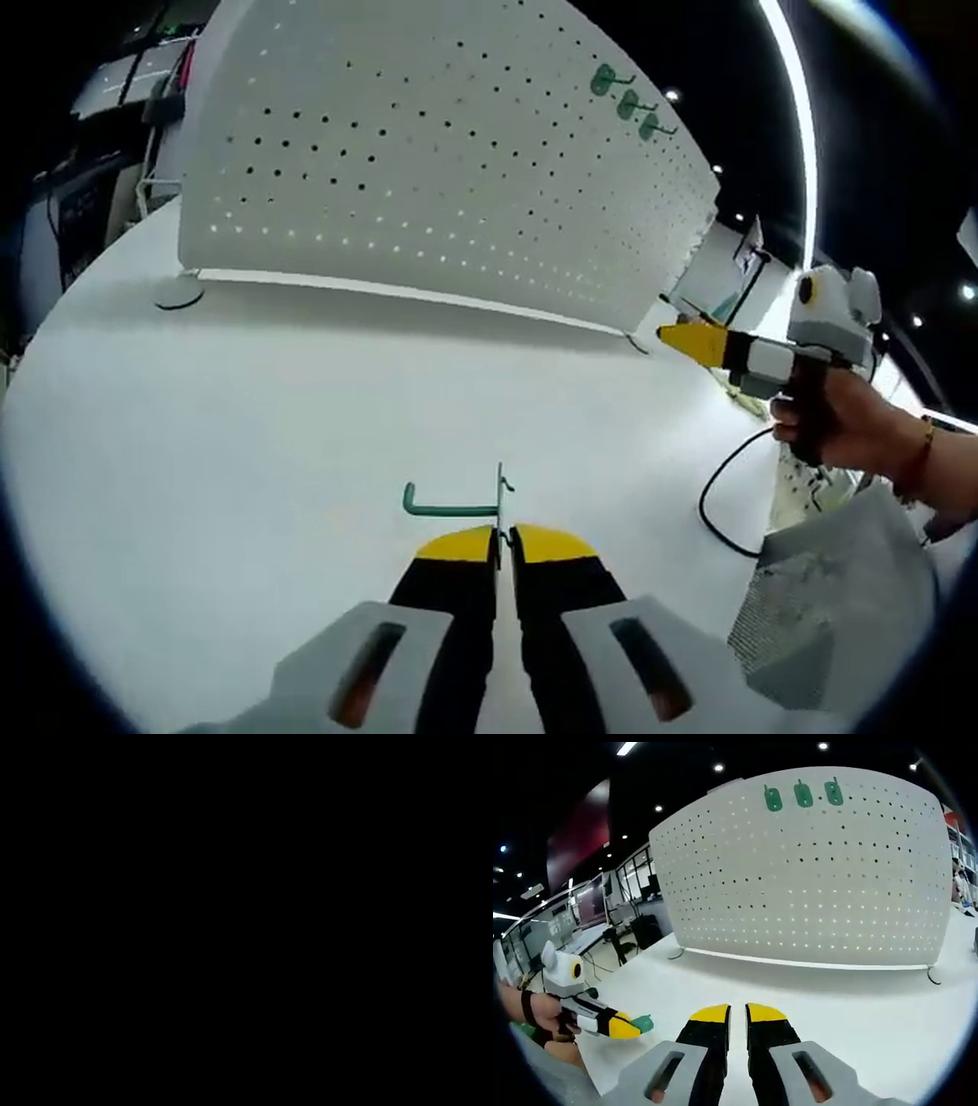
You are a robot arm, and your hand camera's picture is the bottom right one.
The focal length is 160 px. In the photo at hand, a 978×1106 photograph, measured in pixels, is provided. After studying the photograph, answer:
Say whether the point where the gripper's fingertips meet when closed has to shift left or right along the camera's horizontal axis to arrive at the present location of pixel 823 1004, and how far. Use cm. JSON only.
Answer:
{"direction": "right", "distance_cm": 12.2}

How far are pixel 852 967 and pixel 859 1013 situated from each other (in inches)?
4.61

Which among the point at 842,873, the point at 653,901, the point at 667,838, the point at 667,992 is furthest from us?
the point at 653,901

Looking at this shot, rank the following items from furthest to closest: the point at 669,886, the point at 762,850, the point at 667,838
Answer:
the point at 669,886 > the point at 667,838 > the point at 762,850

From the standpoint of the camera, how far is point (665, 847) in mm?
338

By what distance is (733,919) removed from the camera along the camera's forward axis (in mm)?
339

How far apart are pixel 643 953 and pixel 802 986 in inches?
20.53

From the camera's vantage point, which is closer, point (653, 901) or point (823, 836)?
point (823, 836)

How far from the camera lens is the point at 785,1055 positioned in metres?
0.051

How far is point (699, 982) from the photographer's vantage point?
1.063ft

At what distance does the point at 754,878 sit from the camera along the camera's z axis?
0.276 metres

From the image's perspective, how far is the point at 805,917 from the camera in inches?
10.33

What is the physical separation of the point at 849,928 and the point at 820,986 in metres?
0.112

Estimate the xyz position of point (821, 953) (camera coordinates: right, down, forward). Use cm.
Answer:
(16.0, 4.6, 27.6)

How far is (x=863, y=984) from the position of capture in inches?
8.25

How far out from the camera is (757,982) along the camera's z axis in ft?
0.959

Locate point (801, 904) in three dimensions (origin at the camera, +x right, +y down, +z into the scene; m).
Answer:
(0.109, -0.043, 0.257)

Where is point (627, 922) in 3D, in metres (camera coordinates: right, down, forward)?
(-3.229, -0.211, 3.881)

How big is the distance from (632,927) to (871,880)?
295.3 centimetres

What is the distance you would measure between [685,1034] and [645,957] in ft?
1.662

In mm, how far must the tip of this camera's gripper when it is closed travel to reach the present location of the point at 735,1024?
123

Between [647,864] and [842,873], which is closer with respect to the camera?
[842,873]

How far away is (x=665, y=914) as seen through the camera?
2251 millimetres

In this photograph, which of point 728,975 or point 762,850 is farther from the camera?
point 728,975

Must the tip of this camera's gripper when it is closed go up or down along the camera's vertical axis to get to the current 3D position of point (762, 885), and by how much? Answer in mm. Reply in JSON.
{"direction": "up", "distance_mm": 133}

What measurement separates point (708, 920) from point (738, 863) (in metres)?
0.154

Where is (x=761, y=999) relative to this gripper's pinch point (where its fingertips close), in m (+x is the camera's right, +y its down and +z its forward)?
(0.027, 0.063, 0.124)
